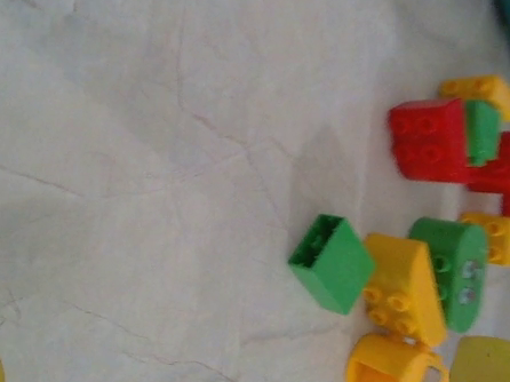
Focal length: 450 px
Would denying that the green block at (332, 262) is to the left of the green lego at (481, 113) be a mistake?

yes

If someone pokes the right side of the green lego at (481, 113) from the camera's perspective, does it slide farther or closer with respect to the yellow curved brick at (400, 294)?

closer

To move the yellow curved brick at (400, 294) farther from the middle of the picture, which way would it have to go, right or left?

right

